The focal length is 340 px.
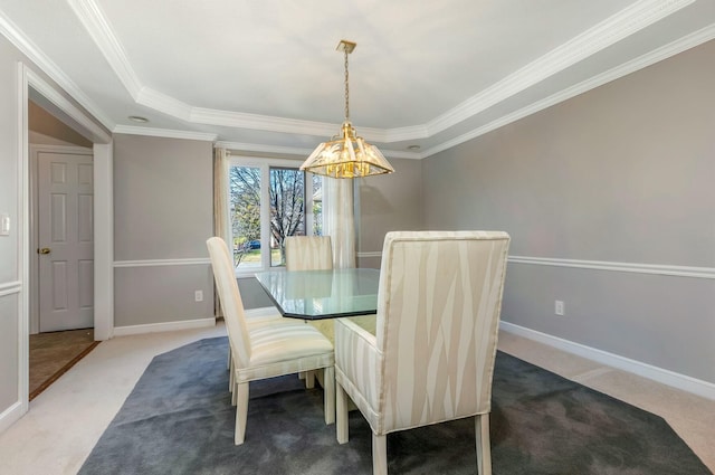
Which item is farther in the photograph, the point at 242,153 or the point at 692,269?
the point at 242,153

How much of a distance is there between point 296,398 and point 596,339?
234 centimetres

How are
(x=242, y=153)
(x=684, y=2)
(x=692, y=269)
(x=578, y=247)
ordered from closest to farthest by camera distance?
(x=684, y=2) → (x=692, y=269) → (x=578, y=247) → (x=242, y=153)

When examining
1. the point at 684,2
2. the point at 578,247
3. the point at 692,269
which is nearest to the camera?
the point at 684,2

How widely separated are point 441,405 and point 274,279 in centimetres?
151

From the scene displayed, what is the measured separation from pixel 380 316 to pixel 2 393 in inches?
82.8

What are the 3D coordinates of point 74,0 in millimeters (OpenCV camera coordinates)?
(-1431, -1196, 1713)

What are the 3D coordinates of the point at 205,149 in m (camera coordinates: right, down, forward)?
(-1.71, -0.99, 3.80)

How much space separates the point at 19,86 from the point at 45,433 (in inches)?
75.2

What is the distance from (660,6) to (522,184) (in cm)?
162

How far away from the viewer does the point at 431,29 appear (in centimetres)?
216

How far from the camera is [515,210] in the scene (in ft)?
11.1

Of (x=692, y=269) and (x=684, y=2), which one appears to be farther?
(x=692, y=269)

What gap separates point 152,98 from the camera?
2992 mm

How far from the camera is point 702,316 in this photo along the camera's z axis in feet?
6.91

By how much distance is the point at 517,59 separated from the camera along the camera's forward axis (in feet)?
8.36

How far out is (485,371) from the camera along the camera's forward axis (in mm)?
1356

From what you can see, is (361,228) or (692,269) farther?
(361,228)

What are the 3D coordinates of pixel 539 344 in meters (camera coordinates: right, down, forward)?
(1.64, 0.97, 3.06)

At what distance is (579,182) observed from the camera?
109 inches

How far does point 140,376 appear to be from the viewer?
2.47 meters

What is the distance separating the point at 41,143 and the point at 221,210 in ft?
6.21

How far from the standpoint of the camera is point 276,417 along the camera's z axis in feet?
6.20
